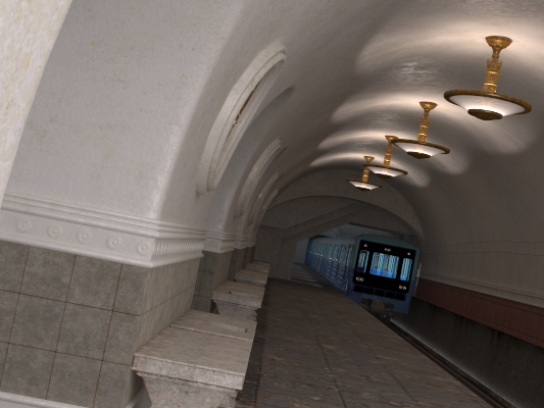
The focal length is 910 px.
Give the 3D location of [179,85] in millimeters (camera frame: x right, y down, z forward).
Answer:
(-491, -631, 4821)

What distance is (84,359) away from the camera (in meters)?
4.84

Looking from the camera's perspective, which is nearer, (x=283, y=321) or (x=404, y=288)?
(x=283, y=321)

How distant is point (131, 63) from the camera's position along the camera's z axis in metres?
4.80

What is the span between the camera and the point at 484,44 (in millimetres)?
10636

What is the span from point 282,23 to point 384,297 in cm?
2458

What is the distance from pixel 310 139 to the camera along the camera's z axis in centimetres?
1733

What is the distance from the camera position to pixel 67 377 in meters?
4.84

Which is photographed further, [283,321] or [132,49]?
[283,321]

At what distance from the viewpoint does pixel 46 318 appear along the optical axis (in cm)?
485

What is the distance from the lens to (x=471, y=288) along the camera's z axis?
22103 millimetres

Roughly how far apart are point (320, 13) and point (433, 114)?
9567 millimetres

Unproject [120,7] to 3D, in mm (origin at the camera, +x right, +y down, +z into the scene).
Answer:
(-775, -1010, 4678)

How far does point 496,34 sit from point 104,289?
6691 millimetres

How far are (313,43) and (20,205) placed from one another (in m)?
3.71

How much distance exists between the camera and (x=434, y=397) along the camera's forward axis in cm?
908

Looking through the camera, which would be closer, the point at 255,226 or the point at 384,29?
the point at 384,29

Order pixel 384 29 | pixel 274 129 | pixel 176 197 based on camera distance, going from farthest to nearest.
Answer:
pixel 274 129 > pixel 384 29 > pixel 176 197

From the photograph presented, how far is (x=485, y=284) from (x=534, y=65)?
34.3 ft

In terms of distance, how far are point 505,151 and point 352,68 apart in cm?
575

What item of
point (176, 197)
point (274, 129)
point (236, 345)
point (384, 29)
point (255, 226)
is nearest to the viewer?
point (176, 197)

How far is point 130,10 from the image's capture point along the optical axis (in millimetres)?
4680

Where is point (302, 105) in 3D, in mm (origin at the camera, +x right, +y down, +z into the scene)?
(393, -1256, 11519)
